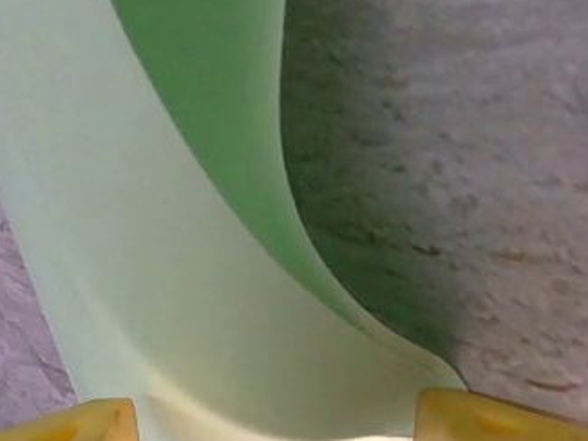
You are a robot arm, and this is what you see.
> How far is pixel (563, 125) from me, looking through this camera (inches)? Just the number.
2.8
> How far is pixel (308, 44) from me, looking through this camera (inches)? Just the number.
3.3
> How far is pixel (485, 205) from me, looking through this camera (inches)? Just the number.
3.1
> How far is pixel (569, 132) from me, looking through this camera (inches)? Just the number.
2.8
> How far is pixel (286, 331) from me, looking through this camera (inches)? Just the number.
3.6
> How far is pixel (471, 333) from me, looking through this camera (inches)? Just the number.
3.5
